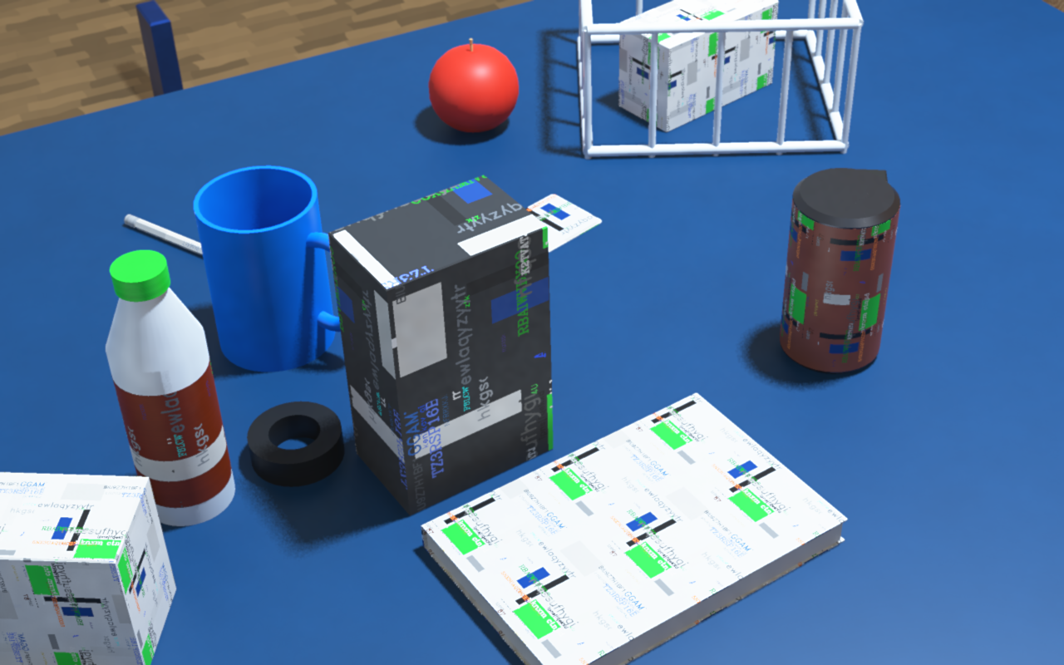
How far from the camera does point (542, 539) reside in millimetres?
867

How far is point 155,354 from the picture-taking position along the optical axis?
0.834 meters

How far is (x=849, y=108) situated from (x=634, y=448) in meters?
0.407

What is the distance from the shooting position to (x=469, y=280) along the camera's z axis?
83.8 cm

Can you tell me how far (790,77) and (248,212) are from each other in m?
0.522

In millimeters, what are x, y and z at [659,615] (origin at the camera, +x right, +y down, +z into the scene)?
(68, 152, 821)

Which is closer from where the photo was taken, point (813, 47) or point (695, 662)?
point (695, 662)

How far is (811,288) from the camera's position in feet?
3.165

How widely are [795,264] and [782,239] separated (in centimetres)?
16.0

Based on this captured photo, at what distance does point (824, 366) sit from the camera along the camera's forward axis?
0.996 m

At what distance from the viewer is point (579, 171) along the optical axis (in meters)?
1.207

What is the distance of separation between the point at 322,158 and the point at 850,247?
477mm

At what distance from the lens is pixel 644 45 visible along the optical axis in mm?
1226

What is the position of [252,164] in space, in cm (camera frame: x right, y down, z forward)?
(-22.4, -13.5, 122.9)

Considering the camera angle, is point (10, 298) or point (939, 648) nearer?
point (939, 648)

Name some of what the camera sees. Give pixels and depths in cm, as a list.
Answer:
- mug (266, 267): 96.9 cm
- box (445, 339): 85.1 cm

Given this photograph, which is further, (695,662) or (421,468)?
(421,468)

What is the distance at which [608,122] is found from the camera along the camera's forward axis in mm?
1266
